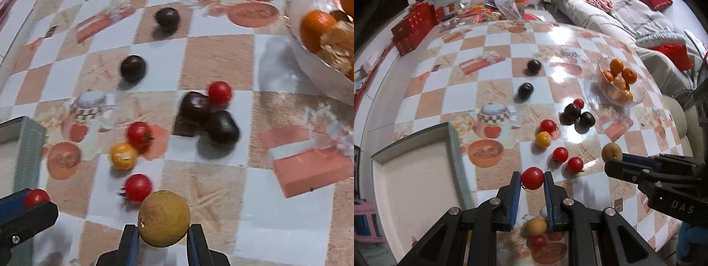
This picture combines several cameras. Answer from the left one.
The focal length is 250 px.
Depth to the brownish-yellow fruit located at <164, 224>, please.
About 4.4 inches.

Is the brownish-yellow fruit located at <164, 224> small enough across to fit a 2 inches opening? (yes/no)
Yes.

